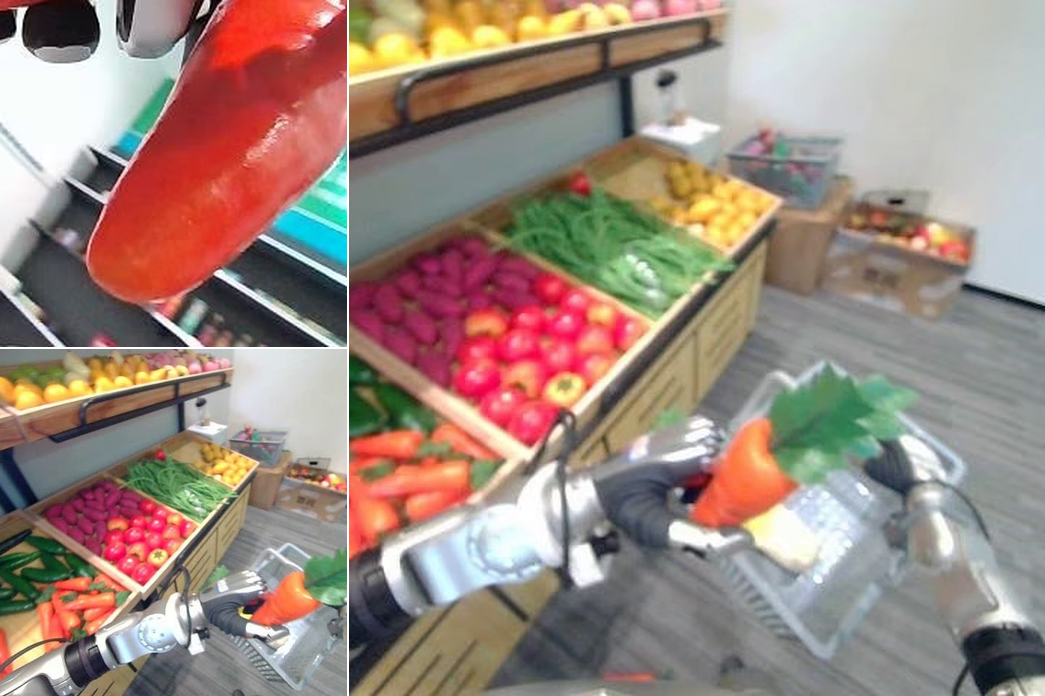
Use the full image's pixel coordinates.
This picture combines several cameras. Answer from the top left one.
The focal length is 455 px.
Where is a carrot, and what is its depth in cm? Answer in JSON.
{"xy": [249, 148], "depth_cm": 8.9}
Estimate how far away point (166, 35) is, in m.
0.107
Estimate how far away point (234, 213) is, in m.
0.093
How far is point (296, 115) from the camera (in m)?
0.090
